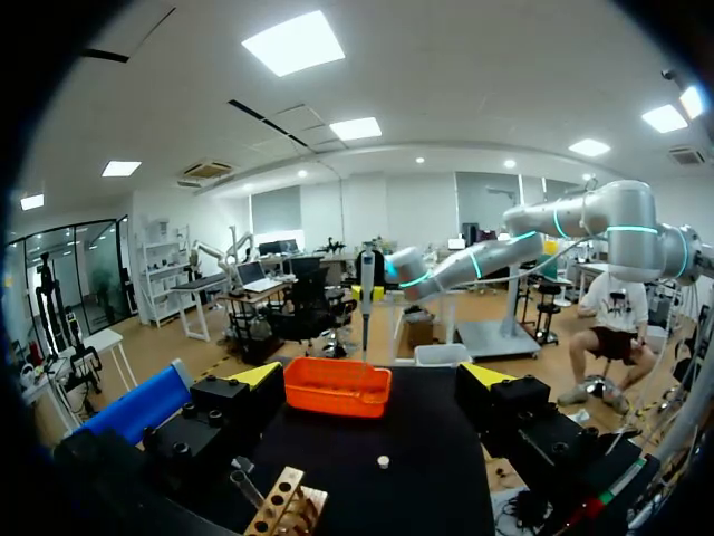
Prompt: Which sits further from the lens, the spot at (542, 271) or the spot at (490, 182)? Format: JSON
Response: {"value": "spot at (490, 182)"}

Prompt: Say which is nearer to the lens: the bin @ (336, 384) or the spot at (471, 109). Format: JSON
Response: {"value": "bin @ (336, 384)"}

